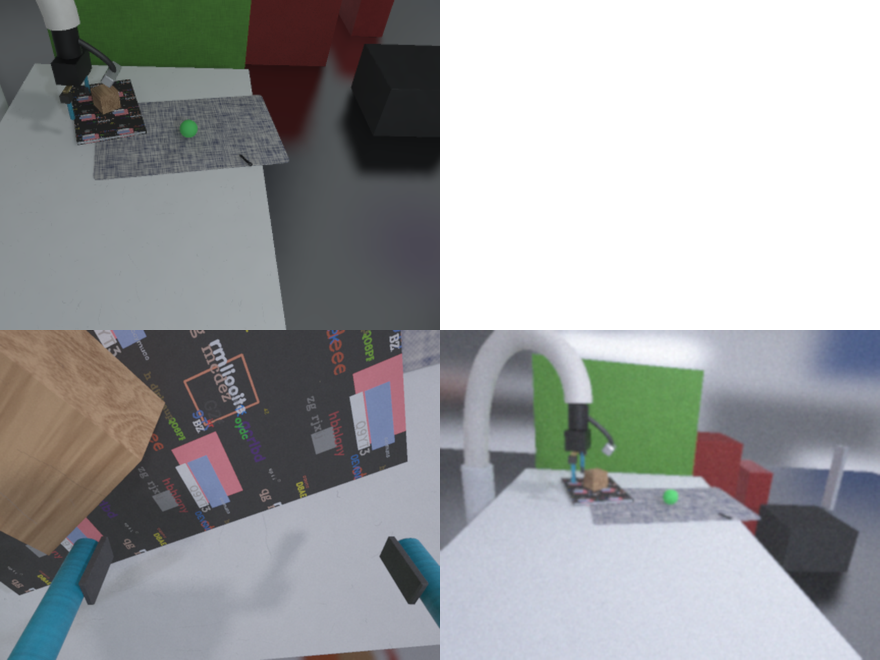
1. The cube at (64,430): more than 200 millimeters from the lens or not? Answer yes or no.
no
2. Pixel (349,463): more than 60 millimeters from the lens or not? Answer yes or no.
yes
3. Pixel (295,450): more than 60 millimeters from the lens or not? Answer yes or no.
yes
